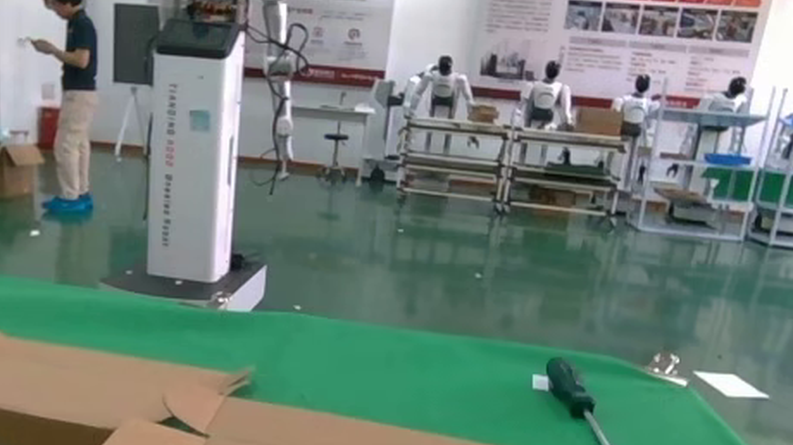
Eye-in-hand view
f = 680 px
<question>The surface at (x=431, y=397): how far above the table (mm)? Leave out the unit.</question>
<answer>0</answer>
